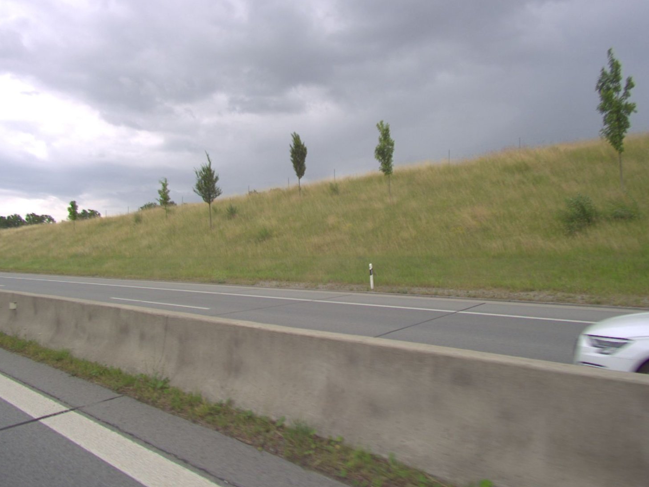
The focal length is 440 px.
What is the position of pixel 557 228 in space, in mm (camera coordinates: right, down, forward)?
(10307, -650, 20748)

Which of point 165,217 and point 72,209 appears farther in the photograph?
point 72,209

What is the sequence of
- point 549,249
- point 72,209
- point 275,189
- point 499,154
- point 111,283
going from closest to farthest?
point 549,249, point 111,283, point 499,154, point 275,189, point 72,209

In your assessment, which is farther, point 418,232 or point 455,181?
point 455,181

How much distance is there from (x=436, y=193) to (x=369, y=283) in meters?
12.4

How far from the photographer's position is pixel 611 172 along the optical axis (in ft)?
84.6

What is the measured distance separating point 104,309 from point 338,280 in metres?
11.0

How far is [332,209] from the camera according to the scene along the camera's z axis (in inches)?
1353

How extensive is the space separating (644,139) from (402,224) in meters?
16.1

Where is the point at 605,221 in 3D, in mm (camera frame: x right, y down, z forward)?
(11657, -878, 19645)

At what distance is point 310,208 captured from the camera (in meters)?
36.4

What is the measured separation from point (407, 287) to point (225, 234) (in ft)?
67.7

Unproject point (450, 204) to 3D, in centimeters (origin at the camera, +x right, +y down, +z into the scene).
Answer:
(758, -230, 2777)

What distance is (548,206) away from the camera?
922 inches

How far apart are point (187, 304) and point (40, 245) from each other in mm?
53676

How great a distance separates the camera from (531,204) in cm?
2439

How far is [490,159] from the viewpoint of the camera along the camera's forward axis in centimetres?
3333

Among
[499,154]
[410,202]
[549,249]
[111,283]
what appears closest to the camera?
[549,249]

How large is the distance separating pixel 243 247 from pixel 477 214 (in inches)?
613

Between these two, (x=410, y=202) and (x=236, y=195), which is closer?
(x=410, y=202)

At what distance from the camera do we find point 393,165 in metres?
31.5

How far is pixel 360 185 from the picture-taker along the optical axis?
38638mm

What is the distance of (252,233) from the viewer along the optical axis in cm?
3331
